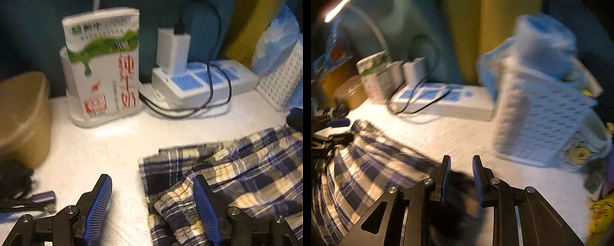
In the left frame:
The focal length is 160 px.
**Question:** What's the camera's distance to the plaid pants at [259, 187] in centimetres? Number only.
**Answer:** 11.3

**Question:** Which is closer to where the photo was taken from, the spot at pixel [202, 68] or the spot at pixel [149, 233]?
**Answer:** spot at pixel [149, 233]

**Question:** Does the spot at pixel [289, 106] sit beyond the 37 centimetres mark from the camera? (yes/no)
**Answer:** No.

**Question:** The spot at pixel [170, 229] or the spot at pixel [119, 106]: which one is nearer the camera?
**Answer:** spot at pixel [170, 229]

